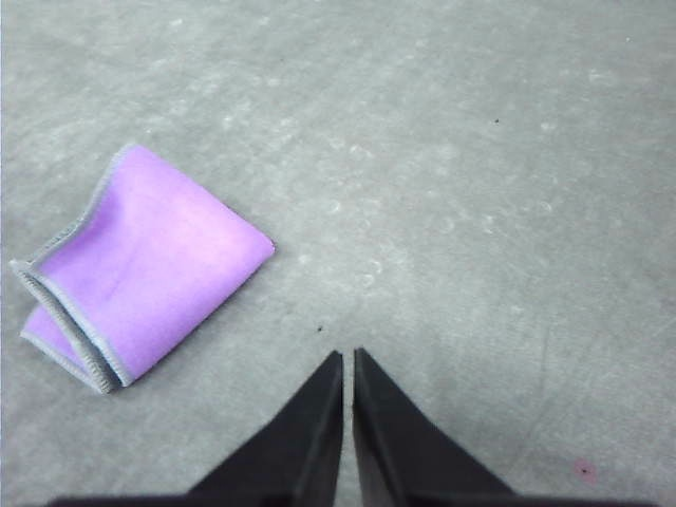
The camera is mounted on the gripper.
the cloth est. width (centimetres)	14
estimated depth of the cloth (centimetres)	32
